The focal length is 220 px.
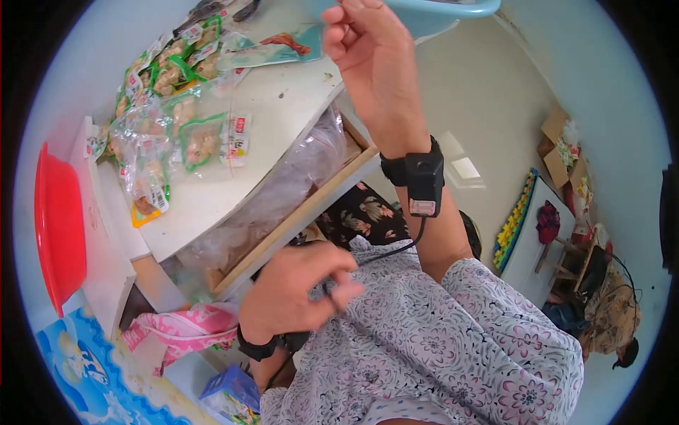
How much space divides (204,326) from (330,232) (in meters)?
0.326

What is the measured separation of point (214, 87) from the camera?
0.241 metres

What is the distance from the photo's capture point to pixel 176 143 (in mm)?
254

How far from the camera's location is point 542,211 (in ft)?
2.610

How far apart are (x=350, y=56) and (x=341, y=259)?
0.200 m

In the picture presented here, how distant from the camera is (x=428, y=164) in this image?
0.163 meters

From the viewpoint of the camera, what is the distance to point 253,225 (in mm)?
387

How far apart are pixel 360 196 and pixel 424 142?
24.2 centimetres

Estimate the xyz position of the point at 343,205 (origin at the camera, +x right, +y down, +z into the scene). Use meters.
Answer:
(-0.006, -0.027, 0.424)

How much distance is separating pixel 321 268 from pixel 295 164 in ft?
0.746

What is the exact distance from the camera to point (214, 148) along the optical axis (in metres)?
0.244

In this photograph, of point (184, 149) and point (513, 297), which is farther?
point (184, 149)

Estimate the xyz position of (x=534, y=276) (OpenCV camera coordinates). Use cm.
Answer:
(101.6, 30.7, 81.8)

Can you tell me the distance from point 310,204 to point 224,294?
23.4cm

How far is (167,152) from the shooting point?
10.04 inches

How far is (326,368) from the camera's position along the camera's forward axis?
0.223 m

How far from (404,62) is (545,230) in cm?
120.0

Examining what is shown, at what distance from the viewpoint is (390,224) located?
422 mm

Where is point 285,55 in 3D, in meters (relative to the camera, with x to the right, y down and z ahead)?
(-0.090, -0.243, 0.246)
